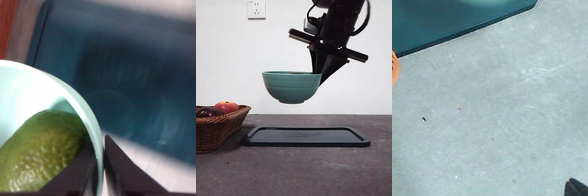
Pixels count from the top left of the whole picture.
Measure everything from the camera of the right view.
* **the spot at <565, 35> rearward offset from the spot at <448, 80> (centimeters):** 9.8
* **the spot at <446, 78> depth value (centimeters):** 43.0
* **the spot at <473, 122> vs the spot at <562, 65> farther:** spot at <562, 65>
